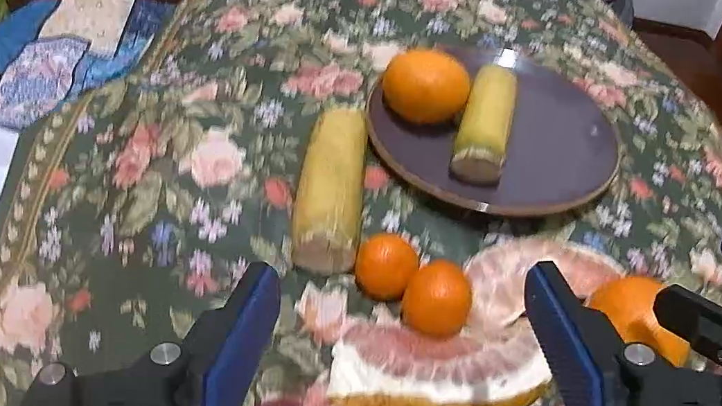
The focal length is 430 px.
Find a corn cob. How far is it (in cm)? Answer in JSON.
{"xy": [483, 121], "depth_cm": 27.8}
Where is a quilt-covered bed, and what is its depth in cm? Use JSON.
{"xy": [56, 37], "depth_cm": 61.2}
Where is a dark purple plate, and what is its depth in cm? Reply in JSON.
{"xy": [549, 197], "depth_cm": 26.4}
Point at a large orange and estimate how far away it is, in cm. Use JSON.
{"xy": [632, 311], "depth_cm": 16.1}
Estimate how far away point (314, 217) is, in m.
0.213
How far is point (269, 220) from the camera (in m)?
0.236
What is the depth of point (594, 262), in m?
0.225
